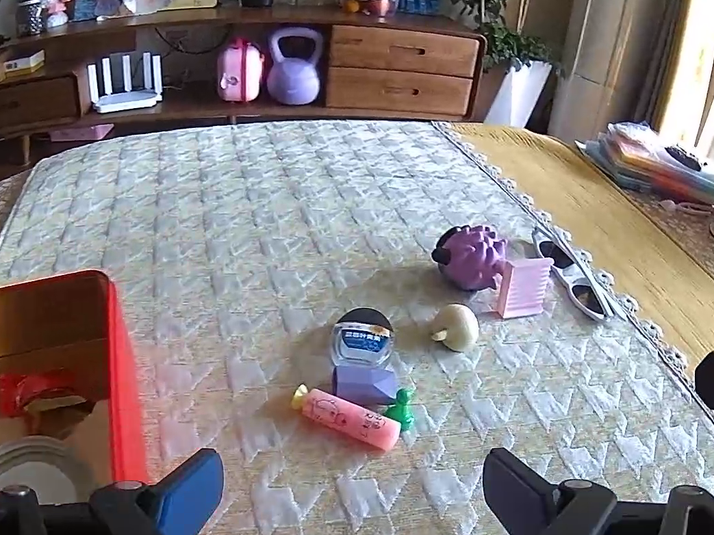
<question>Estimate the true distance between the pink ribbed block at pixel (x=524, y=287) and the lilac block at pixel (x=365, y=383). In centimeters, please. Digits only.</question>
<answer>14.9</answer>
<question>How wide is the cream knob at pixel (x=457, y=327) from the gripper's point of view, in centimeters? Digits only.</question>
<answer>3.2</answer>
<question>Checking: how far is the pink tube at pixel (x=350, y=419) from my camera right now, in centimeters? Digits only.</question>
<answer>26.8</answer>
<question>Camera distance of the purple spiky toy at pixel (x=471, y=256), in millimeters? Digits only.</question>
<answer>354</answer>
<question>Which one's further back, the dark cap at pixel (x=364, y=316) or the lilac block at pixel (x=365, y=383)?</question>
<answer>dark cap</answer>
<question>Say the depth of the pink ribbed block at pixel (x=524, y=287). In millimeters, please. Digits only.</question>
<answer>355</answer>
